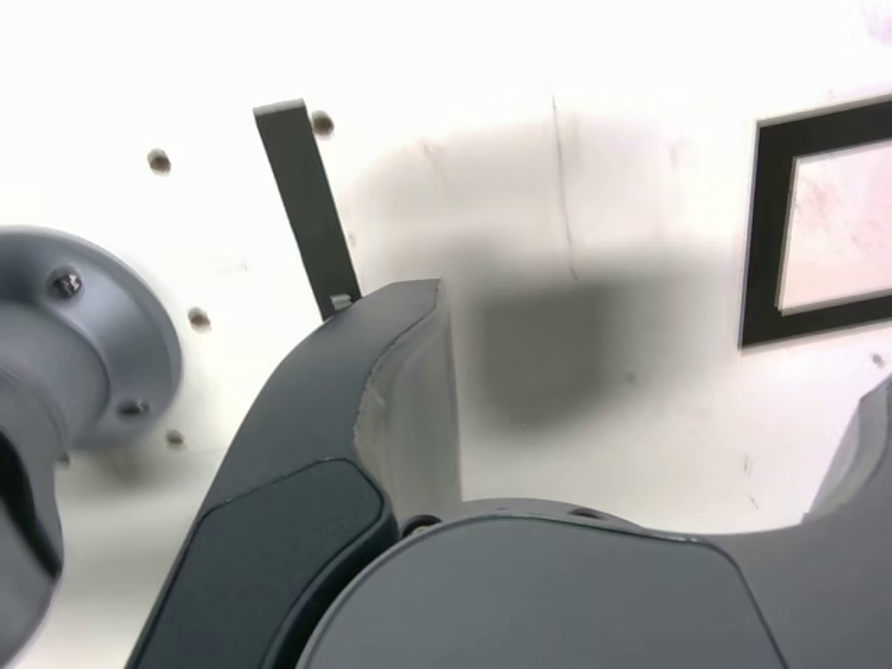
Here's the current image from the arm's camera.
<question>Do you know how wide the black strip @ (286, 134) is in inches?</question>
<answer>0.7 inches</answer>
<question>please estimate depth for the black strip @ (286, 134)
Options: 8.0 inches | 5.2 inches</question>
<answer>8.0 inches</answer>
